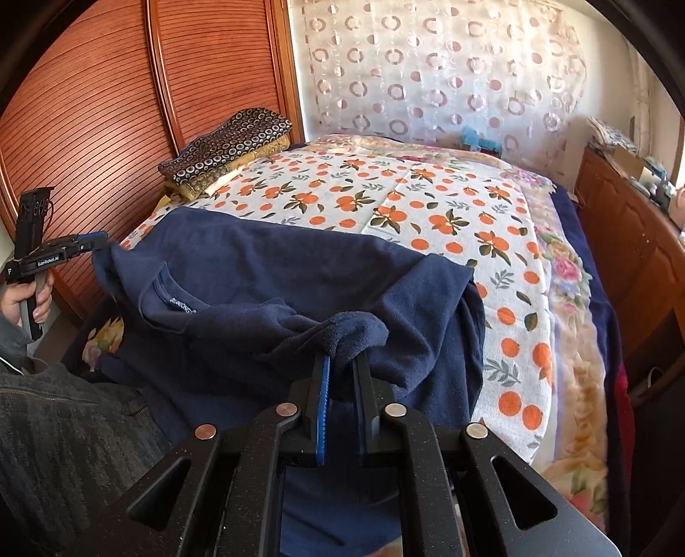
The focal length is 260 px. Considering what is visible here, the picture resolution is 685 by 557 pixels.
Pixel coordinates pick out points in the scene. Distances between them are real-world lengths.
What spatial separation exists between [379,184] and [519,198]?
23.5cm

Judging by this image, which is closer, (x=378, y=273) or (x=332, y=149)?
(x=378, y=273)

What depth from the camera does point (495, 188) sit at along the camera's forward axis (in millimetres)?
360

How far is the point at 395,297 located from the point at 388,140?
5.185ft

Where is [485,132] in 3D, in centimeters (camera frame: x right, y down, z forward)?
(114.6, -127.7, 156.7)

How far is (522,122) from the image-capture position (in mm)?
1339

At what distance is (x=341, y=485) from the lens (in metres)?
0.12

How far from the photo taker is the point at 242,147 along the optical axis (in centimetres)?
46.8

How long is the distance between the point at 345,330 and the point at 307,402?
0.04 m

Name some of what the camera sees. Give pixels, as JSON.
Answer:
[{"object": "floral blanket", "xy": [574, 386]}]

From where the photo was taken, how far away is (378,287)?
20.1 centimetres

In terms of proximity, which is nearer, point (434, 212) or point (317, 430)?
point (317, 430)

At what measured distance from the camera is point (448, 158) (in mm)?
1204

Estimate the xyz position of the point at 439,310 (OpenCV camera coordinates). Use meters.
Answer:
(0.071, 0.010, 0.179)

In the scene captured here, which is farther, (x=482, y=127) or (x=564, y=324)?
(x=482, y=127)

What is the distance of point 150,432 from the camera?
144 mm

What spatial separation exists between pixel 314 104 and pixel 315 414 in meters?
2.62

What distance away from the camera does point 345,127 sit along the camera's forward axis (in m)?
2.07
